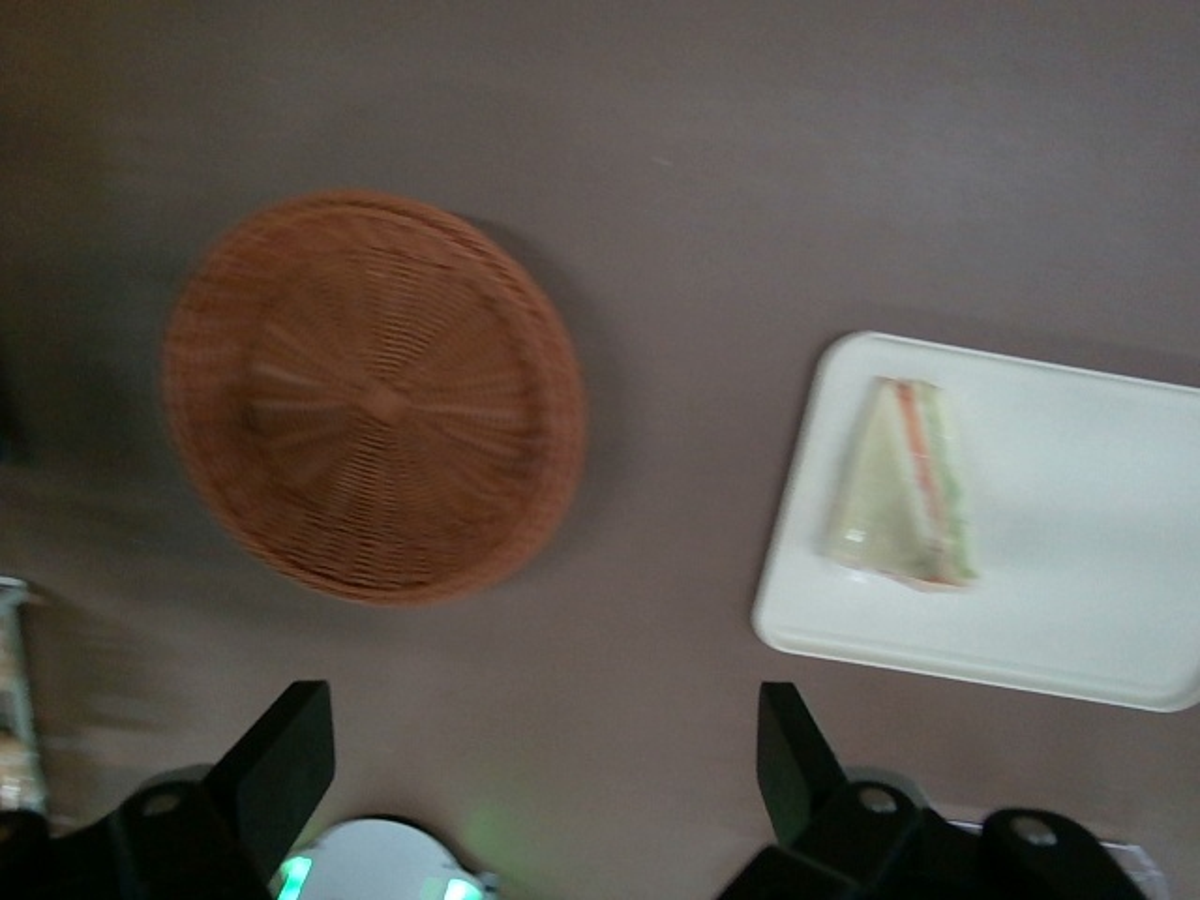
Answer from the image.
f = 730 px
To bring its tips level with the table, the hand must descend 39 cm.
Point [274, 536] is 4 cm above the table.
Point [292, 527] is 3 cm above the table.
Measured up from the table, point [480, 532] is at 4 cm.
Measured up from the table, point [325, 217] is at 4 cm.
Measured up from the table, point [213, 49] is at 0 cm.
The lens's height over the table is 53 cm.
